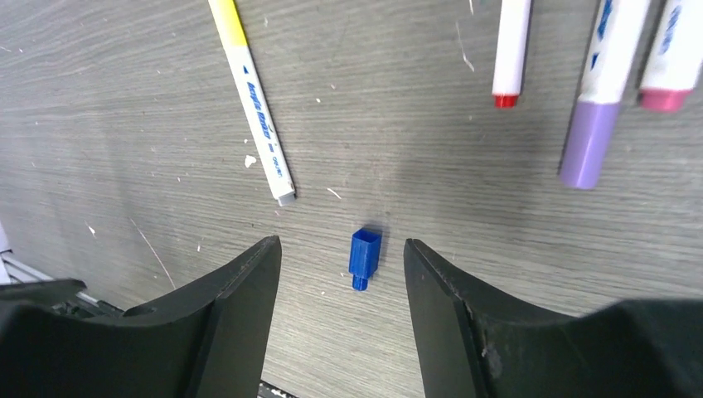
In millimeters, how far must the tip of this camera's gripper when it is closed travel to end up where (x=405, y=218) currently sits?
47

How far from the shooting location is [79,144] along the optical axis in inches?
13.49

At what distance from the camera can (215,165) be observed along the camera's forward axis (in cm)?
24.8

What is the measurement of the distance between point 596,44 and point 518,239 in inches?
3.10

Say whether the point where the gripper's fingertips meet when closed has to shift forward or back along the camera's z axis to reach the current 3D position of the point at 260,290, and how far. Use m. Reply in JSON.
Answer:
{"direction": "back", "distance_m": 0.033}

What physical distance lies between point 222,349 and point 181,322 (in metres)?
0.022

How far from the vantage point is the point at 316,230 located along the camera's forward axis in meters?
0.216

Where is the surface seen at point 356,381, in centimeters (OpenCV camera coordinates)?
(0.7, 12.0, 24.0)

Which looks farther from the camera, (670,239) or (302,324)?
(302,324)

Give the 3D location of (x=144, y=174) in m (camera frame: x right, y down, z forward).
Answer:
(-0.169, -0.024, 0.298)

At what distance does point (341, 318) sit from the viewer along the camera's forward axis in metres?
0.229

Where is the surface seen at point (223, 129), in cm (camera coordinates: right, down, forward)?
(-8.0, -4.8, 23.2)

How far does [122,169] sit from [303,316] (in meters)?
0.212

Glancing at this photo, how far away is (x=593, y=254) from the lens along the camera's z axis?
0.143 meters

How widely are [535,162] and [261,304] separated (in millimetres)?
118

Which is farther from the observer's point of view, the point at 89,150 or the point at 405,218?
the point at 89,150

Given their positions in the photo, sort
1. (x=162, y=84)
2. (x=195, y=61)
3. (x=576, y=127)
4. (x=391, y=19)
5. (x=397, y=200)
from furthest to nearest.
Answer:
(x=162, y=84) > (x=195, y=61) > (x=397, y=200) > (x=391, y=19) > (x=576, y=127)

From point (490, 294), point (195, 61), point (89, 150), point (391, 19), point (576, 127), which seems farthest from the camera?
point (89, 150)

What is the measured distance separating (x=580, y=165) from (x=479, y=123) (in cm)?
4.1

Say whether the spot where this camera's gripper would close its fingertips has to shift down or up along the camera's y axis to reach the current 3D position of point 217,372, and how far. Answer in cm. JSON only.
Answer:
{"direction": "down", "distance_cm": 2.0}

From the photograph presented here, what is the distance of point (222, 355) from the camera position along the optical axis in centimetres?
8.2

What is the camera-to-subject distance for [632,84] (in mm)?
120

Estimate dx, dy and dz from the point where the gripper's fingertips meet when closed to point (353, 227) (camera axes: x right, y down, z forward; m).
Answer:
(0.007, -0.005, 0.052)

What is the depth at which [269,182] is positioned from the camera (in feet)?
0.688

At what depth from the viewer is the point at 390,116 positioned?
0.169 m

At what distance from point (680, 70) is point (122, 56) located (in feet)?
1.044

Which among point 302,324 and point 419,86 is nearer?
point 419,86
